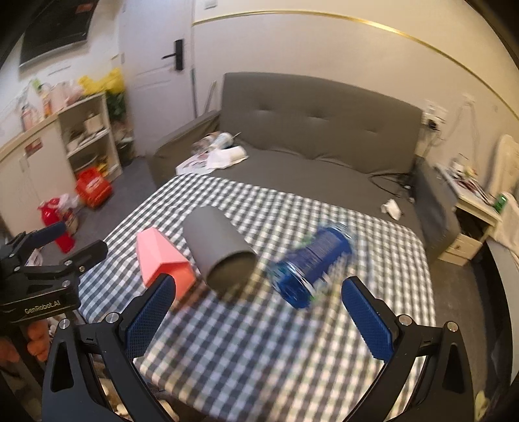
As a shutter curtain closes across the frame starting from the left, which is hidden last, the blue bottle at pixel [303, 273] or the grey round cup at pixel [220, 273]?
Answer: the blue bottle
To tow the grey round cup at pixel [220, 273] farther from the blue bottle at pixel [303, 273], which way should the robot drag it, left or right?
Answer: left
